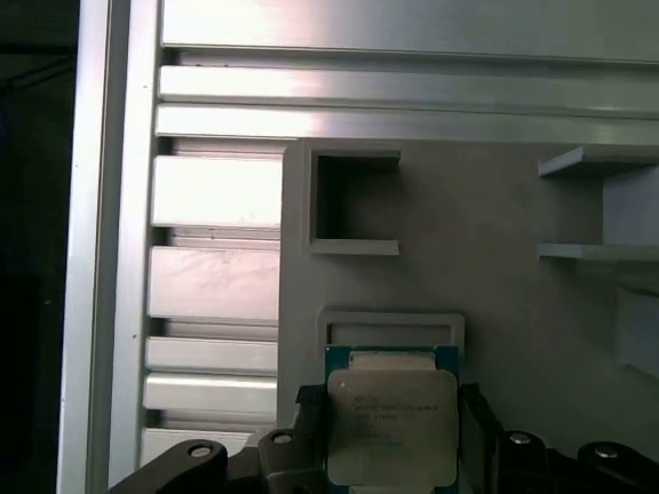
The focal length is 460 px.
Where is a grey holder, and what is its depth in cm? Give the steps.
Position in the image: (638, 184)
Edges: (607, 259), (608, 154)
Size in the image = √((608 − 607)² + (259 − 154)²) = 105 px
Actual size ≈ 3.6 cm
Depth = focal length × actual size ÷ size in the image = 460 × 3.6 ÷ 105 = 15.8 cm
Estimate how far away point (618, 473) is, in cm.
10.0
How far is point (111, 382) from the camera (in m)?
0.198
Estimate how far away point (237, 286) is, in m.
0.197
